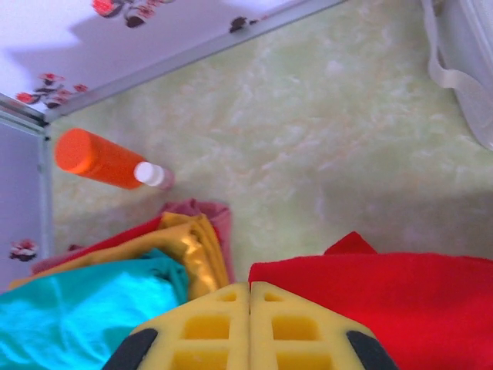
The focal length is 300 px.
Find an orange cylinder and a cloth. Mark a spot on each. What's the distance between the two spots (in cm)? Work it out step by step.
Orange cylinder: at (85, 154), depth ≈ 32.8 cm
Cloth: at (58, 327), depth ≈ 30.3 cm
Offset across the image ≈ 17.7 cm
Depth offset = 32.8 - 30.3 = 2.5 cm
Straight-line distance = √(offset across the image² + depth offset²) = √(17.7² + 2.5²) = 17.9 cm
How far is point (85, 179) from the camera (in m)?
0.460
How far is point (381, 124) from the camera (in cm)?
34.8
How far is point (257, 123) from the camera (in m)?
0.394
